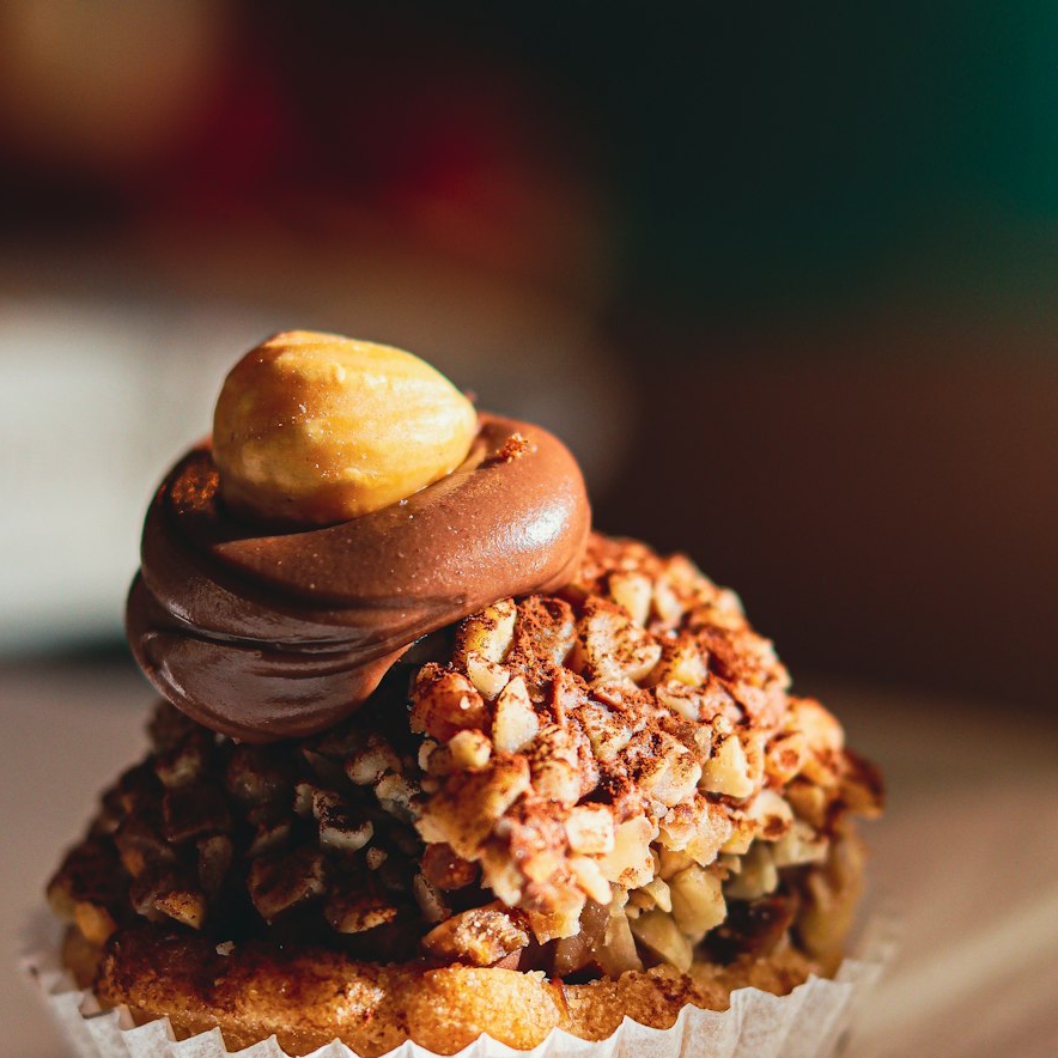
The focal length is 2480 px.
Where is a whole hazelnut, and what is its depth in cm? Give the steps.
Position in the image: (333, 429)
Edges: (212, 441), (474, 415)
Apparent size = √((474 − 212)² + (441 − 415)²) = 263 px
Real size ≈ 1.4 cm
Distance = focal length × real size / apparent size = 2480 × 1.4 / 263 = 13.2 cm
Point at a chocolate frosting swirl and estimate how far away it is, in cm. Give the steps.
Position in the image: (340, 582)
Edges: (137, 656), (585, 498)
Apparent size = √((585 − 137)² + (656 − 498)²) = 475 px
Real size ≈ 2.5 cm
Distance = focal length × real size / apparent size = 2480 × 2.5 / 475 = 13.1 cm
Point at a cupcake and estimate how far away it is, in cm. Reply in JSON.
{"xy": [441, 850], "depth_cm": 12.7}
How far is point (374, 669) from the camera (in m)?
0.130
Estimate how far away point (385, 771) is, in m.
0.130
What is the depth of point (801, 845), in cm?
13.9
